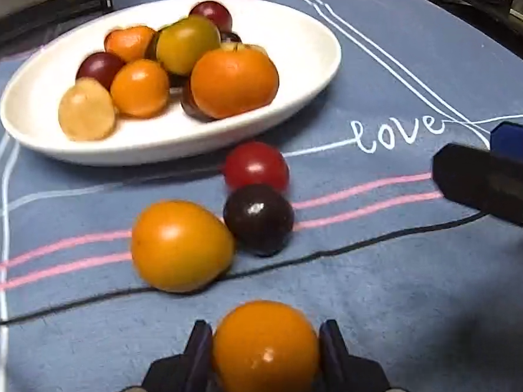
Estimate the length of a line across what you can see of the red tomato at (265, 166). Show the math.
Real size ≈ 3.1 cm
Edges: (224, 164), (288, 168)
Size in the image = √((288 - 224)² + (168 - 164)²) = 64 px
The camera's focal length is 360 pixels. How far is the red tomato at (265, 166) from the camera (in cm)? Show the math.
Distance from the camera = focal length × real size / size in the image = 360 × 3.1 / 64 = 17.4 cm
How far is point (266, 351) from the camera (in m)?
0.104
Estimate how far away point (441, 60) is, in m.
0.278
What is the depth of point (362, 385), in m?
0.085
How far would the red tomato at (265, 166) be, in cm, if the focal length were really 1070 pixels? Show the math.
Distance from the camera = focal length × real size / size in the image = 1070 × 3.1 / 64 = 51.8 cm
